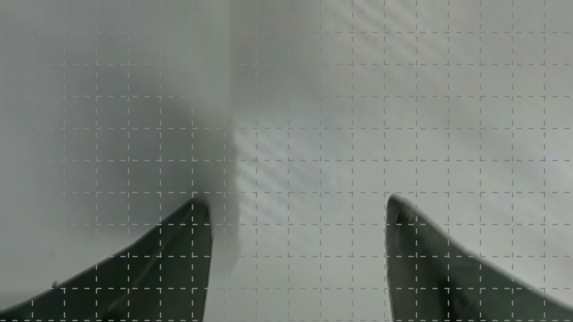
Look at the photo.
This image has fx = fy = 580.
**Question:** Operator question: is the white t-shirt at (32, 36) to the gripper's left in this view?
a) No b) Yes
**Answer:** b) Yes

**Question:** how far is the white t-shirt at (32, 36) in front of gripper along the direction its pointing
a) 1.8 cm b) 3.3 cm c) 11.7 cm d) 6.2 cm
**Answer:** b) 3.3 cm

